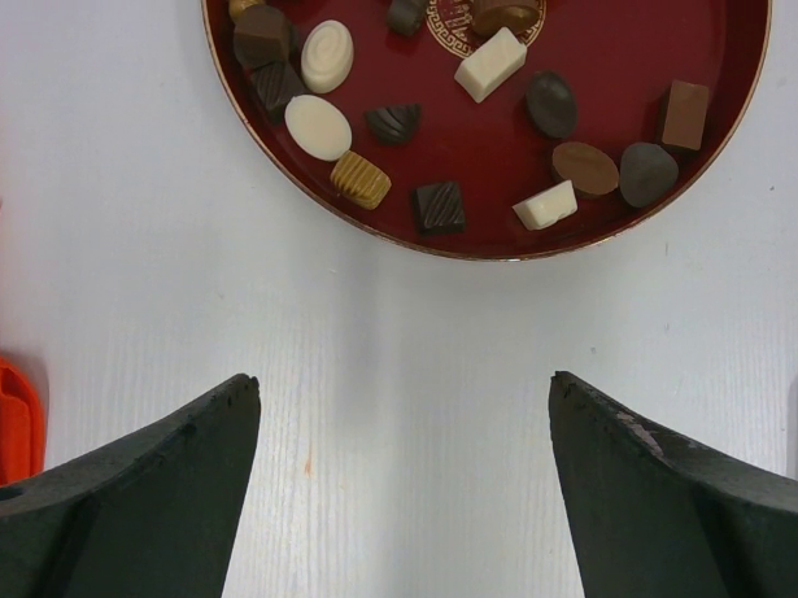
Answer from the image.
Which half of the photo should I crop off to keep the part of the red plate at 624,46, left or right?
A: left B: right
A
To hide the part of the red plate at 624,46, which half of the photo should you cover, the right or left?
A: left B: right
B
